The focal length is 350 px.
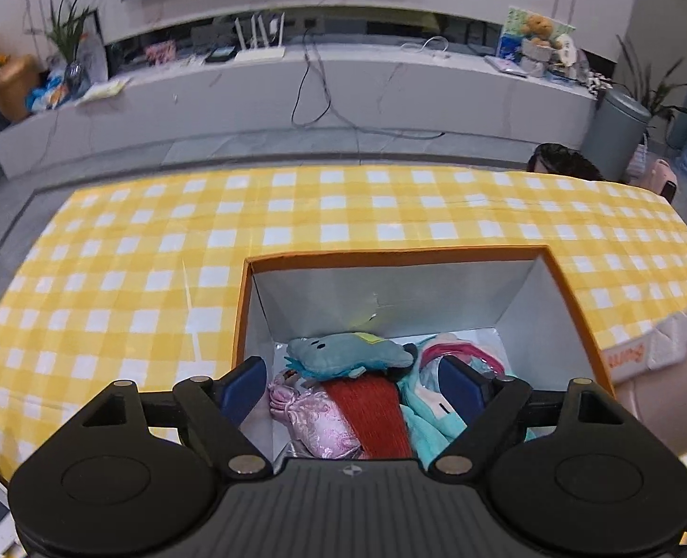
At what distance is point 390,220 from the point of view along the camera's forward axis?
1.130 ft

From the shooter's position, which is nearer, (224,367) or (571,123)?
(224,367)

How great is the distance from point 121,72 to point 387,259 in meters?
1.771

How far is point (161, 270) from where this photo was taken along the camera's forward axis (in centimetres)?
29.5

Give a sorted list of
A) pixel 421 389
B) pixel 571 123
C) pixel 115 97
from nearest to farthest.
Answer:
pixel 421 389 → pixel 115 97 → pixel 571 123

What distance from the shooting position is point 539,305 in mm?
220

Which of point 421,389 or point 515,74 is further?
point 515,74

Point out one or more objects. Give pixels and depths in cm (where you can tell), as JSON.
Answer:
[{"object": "pink satin pouch", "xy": [320, 423]}, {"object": "pink-rimmed clear window", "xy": [433, 367]}, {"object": "yellow-and-white checked cloth", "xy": [162, 256], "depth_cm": 30.7}, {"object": "orange-rimmed box", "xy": [397, 257], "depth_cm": 20.8}]

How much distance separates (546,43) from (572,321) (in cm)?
153.9

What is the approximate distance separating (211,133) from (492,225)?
4.159 feet

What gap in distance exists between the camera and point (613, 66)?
3.825 feet

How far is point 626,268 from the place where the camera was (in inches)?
12.24

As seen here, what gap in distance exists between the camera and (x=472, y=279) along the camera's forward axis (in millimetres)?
228

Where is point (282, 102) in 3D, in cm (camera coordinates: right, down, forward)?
(-23.2, -66.5, 119.7)

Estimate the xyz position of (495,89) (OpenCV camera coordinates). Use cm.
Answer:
(59.5, -75.1, 115.1)

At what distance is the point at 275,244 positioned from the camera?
0.319 m

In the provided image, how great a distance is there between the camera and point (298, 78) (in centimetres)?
112.5

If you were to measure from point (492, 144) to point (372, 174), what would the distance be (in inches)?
45.28
